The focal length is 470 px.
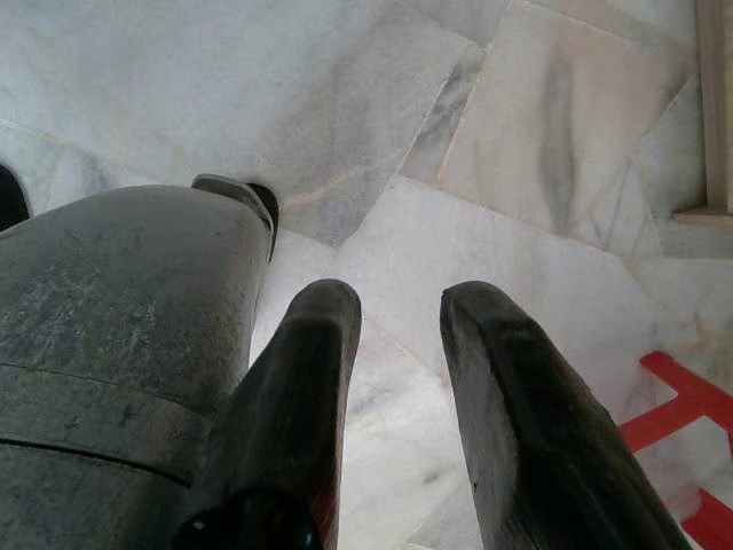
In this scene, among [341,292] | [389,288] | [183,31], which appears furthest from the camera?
[389,288]

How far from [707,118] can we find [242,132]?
2.068ft

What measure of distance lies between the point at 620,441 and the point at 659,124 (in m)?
0.77

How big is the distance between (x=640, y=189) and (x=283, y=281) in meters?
0.55

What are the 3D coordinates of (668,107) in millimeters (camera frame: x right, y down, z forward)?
(446, -236, 677)

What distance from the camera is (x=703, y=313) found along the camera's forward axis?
77.9 centimetres

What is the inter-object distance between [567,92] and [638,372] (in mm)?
478

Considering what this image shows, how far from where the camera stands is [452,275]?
26.07 inches

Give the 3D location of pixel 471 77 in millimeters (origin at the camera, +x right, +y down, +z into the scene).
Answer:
(141, -252, 611)

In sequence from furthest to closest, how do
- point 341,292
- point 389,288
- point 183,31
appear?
point 389,288 → point 183,31 → point 341,292

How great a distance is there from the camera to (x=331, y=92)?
581 millimetres

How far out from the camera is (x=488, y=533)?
0.237ft

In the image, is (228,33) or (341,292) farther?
(228,33)

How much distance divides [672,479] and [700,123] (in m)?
0.63

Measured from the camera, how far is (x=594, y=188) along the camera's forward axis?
681 mm

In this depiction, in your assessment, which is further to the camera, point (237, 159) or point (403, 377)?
point (403, 377)

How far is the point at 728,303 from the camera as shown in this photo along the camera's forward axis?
78.6cm

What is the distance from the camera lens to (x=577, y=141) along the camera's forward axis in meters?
0.66

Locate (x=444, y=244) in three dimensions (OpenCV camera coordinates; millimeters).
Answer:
(112, -33, 651)

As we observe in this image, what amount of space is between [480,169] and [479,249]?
0.11 metres

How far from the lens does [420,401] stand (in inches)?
27.40

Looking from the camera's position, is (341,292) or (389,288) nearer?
(341,292)

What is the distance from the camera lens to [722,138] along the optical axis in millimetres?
612
